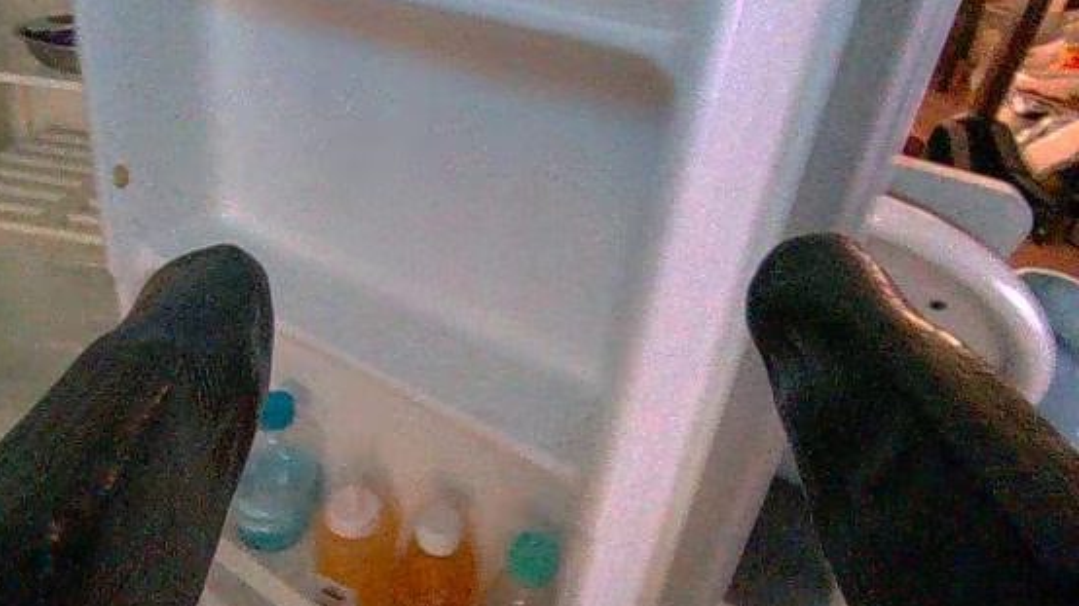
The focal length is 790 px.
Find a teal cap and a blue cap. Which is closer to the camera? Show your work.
Teal cap: pixel (536, 550), depth ≈ 47.0 cm
Blue cap: pixel (285, 404), depth ≈ 54.6 cm
Depths: 47.0 < 54.6
Closer to the camera: teal cap
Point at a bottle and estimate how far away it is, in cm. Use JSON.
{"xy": [437, 573], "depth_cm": 49.8}
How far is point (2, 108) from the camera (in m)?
0.91
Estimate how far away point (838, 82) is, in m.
0.26
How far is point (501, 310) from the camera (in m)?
0.41
